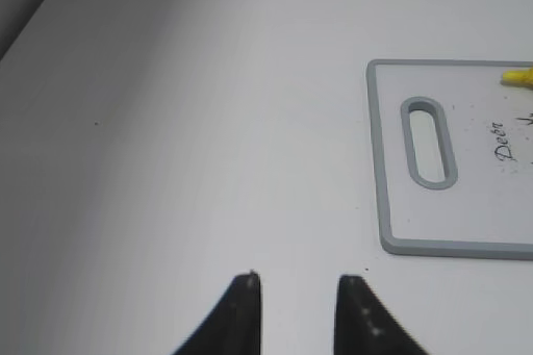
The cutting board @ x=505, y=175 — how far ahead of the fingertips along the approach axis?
304 mm
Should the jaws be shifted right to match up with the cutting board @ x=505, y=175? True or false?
true
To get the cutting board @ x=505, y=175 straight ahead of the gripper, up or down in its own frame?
down
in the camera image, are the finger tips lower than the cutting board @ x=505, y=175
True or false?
true
